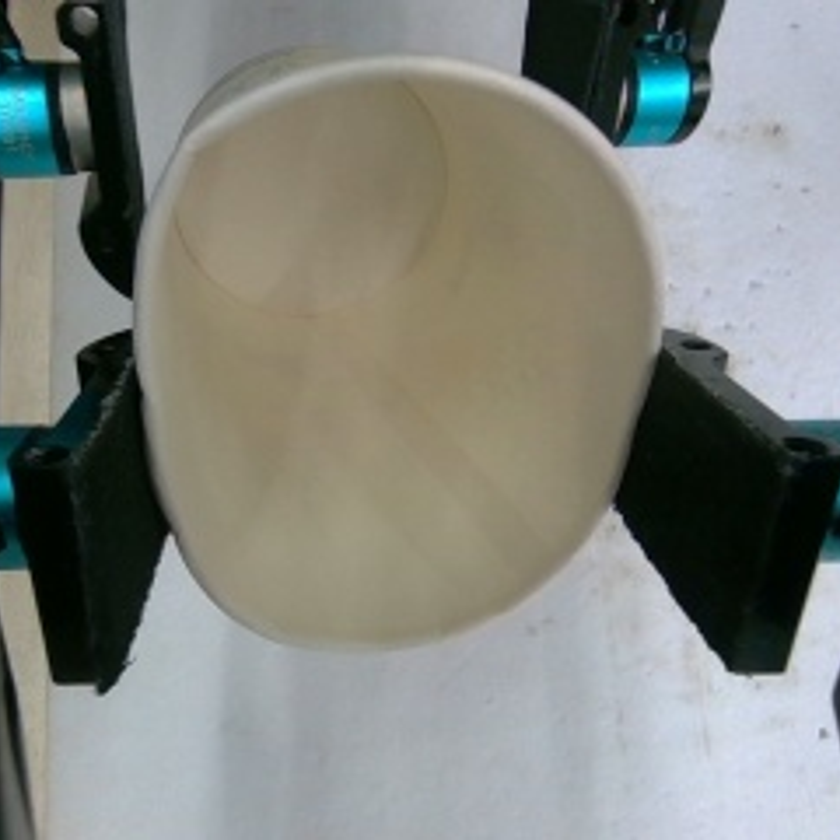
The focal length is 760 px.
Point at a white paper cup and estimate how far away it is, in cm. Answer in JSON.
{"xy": [397, 257], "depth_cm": 14.2}
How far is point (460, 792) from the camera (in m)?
0.19
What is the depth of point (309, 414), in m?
0.12
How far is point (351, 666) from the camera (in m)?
0.19
